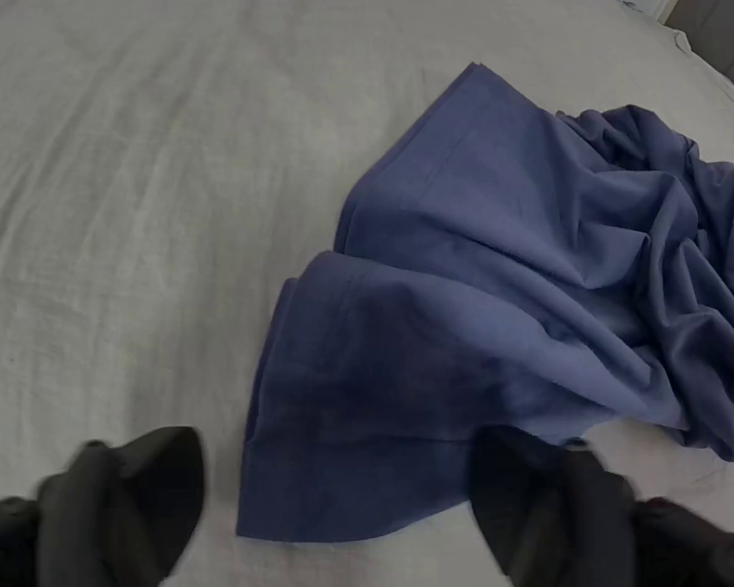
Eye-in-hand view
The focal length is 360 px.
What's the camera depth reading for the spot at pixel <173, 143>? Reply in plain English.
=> Depth: 5.9 inches.
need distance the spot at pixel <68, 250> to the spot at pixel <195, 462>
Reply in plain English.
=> 4.4 inches
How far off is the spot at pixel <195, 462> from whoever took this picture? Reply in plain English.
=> Around 3.6 inches.
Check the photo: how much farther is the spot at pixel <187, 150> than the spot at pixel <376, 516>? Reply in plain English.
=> The spot at pixel <187, 150> is farther by 1.6 inches.
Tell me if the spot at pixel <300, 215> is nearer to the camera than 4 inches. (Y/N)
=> N
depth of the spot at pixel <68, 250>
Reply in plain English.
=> Around 4.7 inches.
